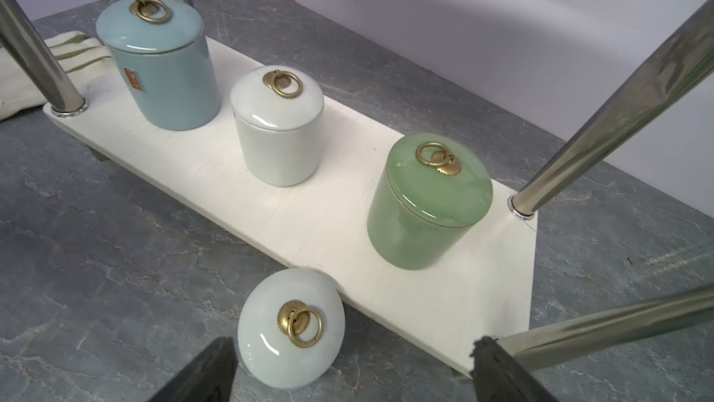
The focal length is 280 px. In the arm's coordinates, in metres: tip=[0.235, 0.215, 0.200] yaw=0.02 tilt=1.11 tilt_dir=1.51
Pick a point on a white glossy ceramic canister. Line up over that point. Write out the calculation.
White glossy ceramic canister: pixel (275, 96)
Where the gripper would land: (318, 396)
Error right in the picture: about -0.056 m
Error up in the picture: about 0.170 m
Picture right, in the arm's axes = (cos(yaw), sin(yaw)) = (cos(0.02), sin(0.02)) = (1.000, 0.020)
Picture up, in the arm's axes = (-sin(yaw), cos(yaw)) = (-0.020, 1.000)
Move = error right * picture right + error up * picture up = -0.056 * (1.000, 0.020) + 0.170 * (-0.020, 1.000) = (-0.059, 0.169) m
Target = tip + move = (0.235, 0.215) + (-0.059, 0.169) = (0.176, 0.384) m
Distance to move = sqrt((-0.059)^2 + 0.169^2) = 0.179 m
Already lined up (within 0.02 m)? 0.179 >= 0.02, so no
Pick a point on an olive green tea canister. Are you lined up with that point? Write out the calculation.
Olive green tea canister: pixel (435, 193)
Where the gripper would land: (318, 396)
Error right in the picture: about 0.062 m
Error up in the picture: about 0.098 m
Picture right, in the arm's axes = (cos(yaw), sin(yaw)) = (cos(0.02), sin(0.02)) = (1.000, 0.020)
Picture up, in the arm's axes = (-sin(yaw), cos(yaw)) = (-0.020, 1.000)
Move = error right * picture right + error up * picture up = 0.062 * (1.000, 0.020) + 0.098 * (-0.020, 1.000) = (0.060, 0.099) m
Target = tip + move = (0.235, 0.215) + (0.060, 0.099) = (0.295, 0.314) m
Distance to move = sqrt(0.060^2 + 0.099^2) = 0.116 m
Lined up (within 0.02 m)? 0.116 >= 0.02, so no
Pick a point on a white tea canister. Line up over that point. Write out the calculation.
White tea canister: pixel (291, 322)
Where the gripper would land: (318, 396)
Error right in the picture: about -0.025 m
Error up in the picture: about 0.033 m
Picture right, in the arm's axes = (cos(yaw), sin(yaw)) = (cos(0.02), sin(0.02)) = (1.000, 0.020)
Picture up, in the arm's axes = (-sin(yaw), cos(yaw)) = (-0.020, 1.000)
Move = error right * picture right + error up * picture up = -0.025 * (1.000, 0.020) + 0.033 * (-0.020, 1.000) = (-0.026, 0.033) m
Target = tip + move = (0.235, 0.215) + (-0.026, 0.033) = (0.209, 0.248) m
Distance to move = sqrt((-0.026)^2 + 0.033^2) = 0.042 m
Already lined up (within 0.02 m)? 0.042 >= 0.02, so no
